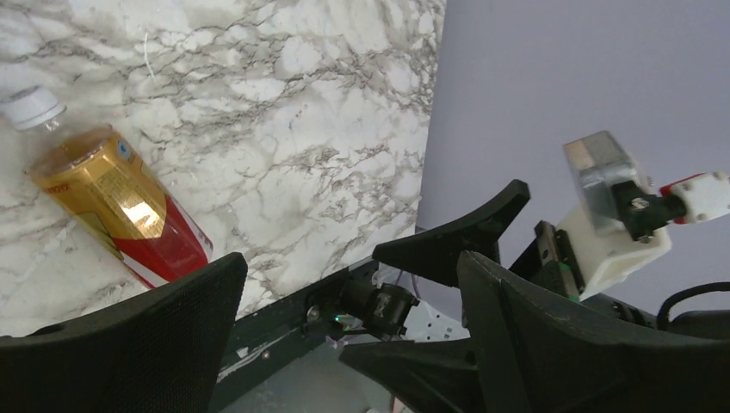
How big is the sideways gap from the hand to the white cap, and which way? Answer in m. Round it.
0.21 metres left

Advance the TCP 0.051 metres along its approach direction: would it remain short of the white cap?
yes

